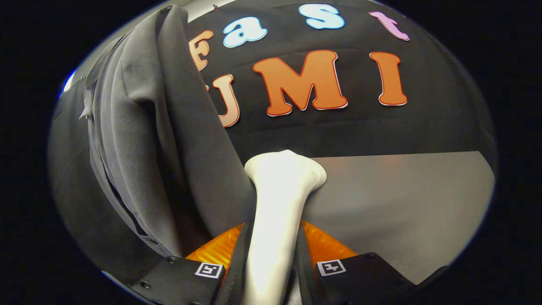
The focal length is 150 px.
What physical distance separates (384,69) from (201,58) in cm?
95.6

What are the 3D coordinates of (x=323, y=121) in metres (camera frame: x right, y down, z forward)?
(0.247, -0.172, 0.695)

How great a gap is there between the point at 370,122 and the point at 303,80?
1.283ft

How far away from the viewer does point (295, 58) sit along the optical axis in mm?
574

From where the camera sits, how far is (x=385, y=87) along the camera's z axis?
51.3 centimetres

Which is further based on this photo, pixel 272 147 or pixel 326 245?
pixel 272 147

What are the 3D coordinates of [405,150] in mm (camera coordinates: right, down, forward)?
(747, -34, 619)

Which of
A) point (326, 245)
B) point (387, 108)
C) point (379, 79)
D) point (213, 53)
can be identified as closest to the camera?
point (326, 245)

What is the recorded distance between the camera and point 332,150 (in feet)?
2.49

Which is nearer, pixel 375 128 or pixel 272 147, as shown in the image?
pixel 375 128

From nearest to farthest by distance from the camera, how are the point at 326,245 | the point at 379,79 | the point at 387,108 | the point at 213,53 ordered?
the point at 326,245, the point at 379,79, the point at 387,108, the point at 213,53

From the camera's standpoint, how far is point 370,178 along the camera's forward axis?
0.729 feet

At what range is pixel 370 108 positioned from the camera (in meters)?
0.59

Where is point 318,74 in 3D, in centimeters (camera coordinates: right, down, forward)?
(20.8, -40.0, 58.4)

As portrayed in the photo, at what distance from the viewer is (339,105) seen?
0.63 meters

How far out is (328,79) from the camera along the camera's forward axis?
585 millimetres

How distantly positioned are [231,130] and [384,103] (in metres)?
0.82

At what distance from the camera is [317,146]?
76.7 centimetres

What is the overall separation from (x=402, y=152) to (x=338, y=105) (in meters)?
0.48

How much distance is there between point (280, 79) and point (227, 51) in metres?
0.35

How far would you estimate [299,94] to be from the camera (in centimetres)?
65.5

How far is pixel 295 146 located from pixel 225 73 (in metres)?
0.58
